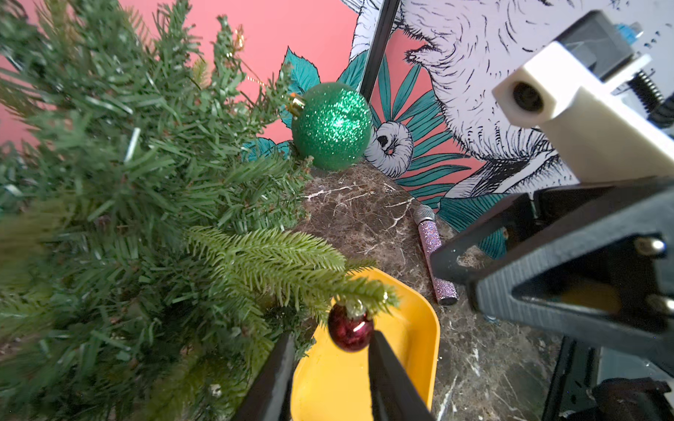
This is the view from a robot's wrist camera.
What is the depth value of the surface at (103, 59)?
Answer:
It's about 0.10m away.
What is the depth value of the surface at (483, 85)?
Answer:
It's about 0.58m away.
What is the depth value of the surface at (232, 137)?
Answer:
It's about 0.14m away.
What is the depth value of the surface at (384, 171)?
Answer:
It's about 0.87m away.
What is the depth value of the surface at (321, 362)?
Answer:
It's about 0.37m away.
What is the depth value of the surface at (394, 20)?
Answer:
It's about 0.68m away.
